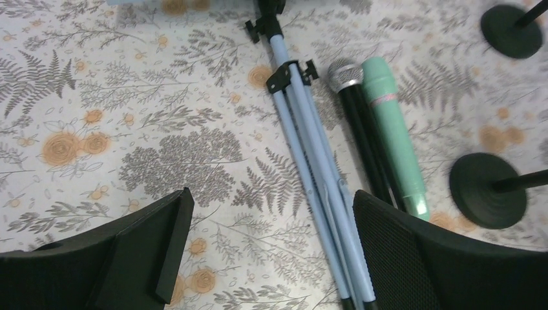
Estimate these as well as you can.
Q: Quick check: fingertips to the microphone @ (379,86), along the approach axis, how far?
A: about 24.2 centimetres
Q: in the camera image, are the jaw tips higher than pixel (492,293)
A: yes
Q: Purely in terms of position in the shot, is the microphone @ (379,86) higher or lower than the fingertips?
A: higher
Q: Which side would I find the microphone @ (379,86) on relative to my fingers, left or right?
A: right
